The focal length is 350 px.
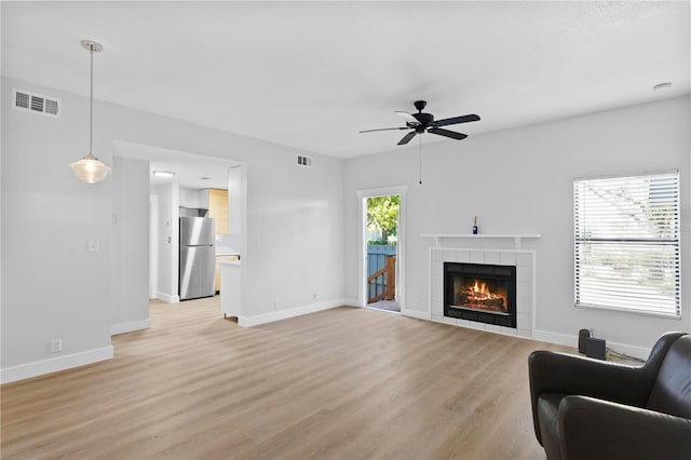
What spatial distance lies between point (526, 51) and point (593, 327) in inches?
131

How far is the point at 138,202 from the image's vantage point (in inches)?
207

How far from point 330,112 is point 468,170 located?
7.65ft

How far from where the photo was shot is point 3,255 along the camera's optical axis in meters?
3.24

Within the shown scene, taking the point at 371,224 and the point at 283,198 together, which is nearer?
the point at 283,198

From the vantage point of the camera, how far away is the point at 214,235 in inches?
318

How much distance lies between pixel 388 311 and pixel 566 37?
472cm

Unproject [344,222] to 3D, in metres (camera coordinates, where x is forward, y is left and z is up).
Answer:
(6.97, 0.01, 0.14)

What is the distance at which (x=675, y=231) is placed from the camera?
3.73m

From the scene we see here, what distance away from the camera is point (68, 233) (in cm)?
362

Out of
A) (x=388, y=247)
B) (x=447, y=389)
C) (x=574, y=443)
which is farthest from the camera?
(x=388, y=247)

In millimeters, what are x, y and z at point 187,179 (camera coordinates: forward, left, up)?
(7230, 3228, 1025)

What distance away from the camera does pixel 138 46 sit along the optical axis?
9.04ft

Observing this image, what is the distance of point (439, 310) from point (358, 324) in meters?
1.31

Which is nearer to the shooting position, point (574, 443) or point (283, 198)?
point (574, 443)

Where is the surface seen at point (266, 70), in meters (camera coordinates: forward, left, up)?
(3.18, 0.71, 1.43)

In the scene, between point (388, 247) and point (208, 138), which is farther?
point (388, 247)

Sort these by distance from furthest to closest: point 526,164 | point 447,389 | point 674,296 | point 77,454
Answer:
point 526,164, point 674,296, point 447,389, point 77,454

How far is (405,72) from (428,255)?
323 centimetres

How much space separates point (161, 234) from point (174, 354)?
4.39 m

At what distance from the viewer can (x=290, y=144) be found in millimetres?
5781

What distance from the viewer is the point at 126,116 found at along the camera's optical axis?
4.05m

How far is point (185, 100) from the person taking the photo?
3.88m
